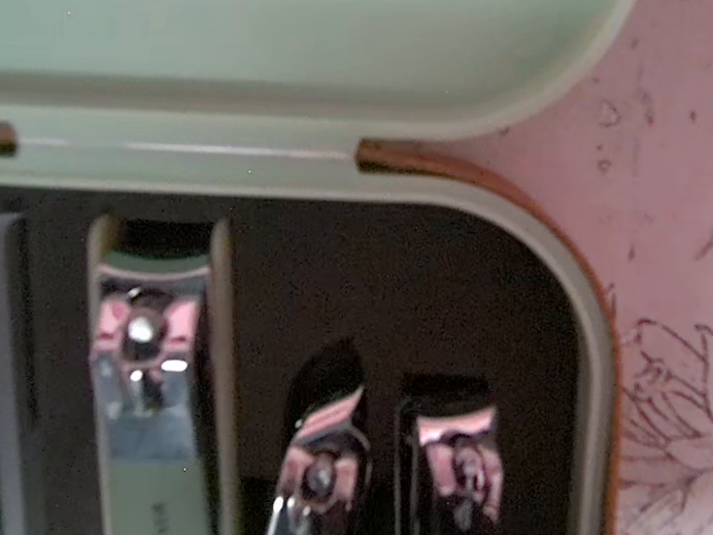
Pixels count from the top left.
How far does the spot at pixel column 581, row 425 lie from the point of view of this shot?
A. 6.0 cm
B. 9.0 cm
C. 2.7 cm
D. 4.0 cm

B

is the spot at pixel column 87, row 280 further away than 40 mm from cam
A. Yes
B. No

A

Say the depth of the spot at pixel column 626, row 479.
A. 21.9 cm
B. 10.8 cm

B

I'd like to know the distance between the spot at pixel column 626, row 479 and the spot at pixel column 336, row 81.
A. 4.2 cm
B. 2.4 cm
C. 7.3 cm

C

